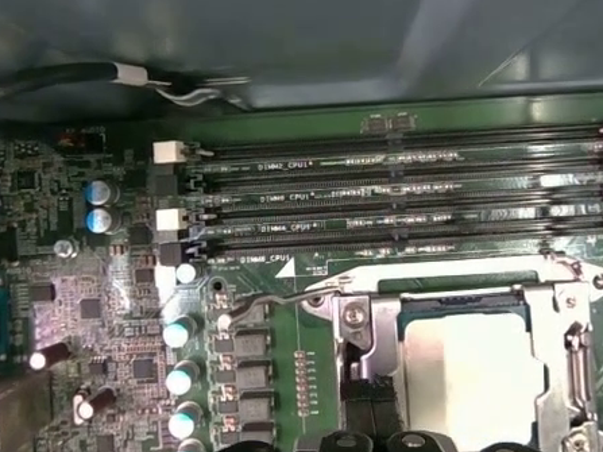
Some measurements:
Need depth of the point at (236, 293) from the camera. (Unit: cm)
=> Its depth is about 18.0 centimeters.
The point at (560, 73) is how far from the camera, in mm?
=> Depth: 153 millimeters.
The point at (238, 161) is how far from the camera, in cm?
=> Roughly 17.6 centimeters.
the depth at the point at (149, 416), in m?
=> About 0.184 meters.
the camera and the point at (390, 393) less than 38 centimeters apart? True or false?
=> True.
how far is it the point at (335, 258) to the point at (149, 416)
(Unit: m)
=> Around 0.081 meters, point to point.
